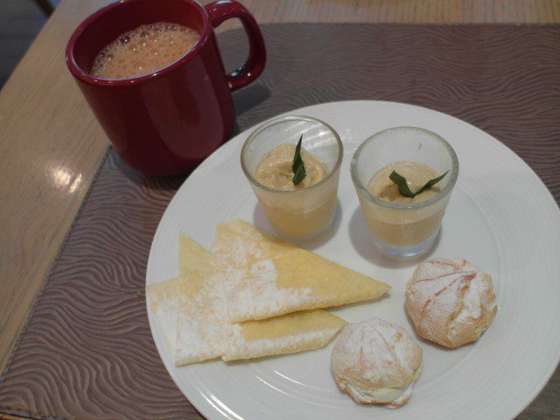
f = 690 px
From this photo, how wide is the small clear glass at (394,216) in centimetres? Round it. Just the number.
5
From this photo, how wide is the glass rim at (404,206) in centimetres? Round it. Just the number.
5
Can you tell how far the green leaf garnish at (405,185) is from the camera in centimetres? Round it. Just the number.
35
